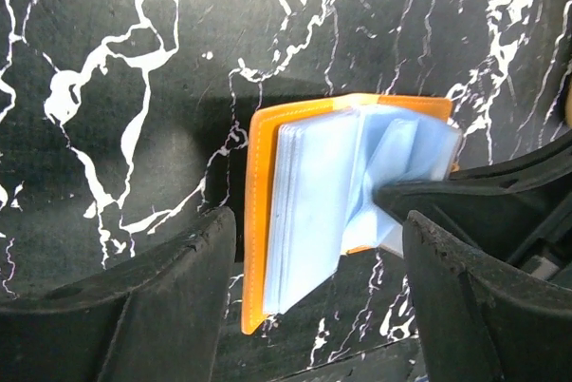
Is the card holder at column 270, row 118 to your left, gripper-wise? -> yep
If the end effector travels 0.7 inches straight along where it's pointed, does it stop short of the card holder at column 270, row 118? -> yep
